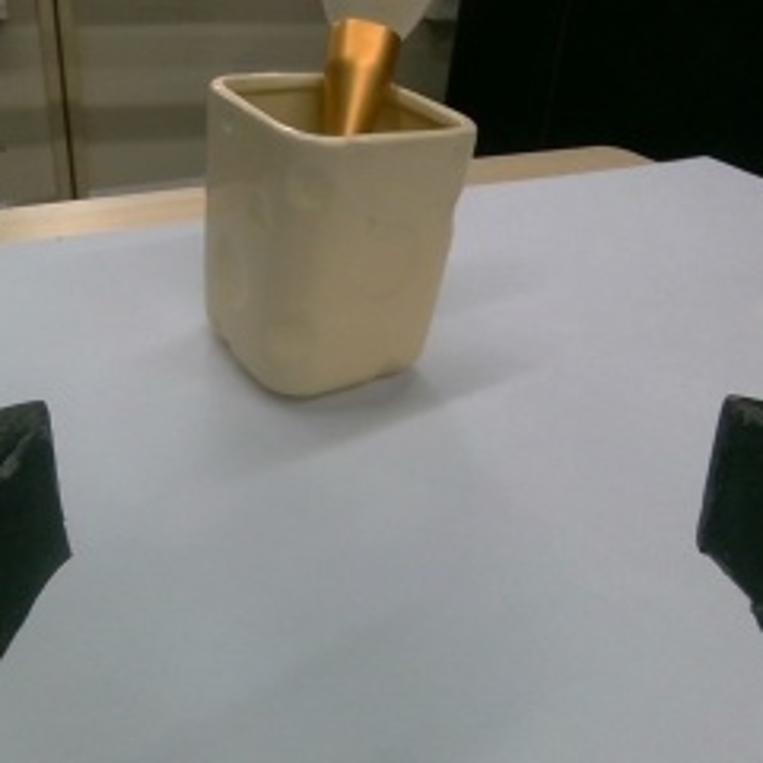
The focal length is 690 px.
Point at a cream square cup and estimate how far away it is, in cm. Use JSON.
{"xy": [332, 233], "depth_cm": 23.5}
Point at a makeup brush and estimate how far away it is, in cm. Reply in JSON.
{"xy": [360, 65], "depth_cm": 27.0}
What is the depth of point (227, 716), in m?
0.176
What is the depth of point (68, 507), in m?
0.227
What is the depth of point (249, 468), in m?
0.251
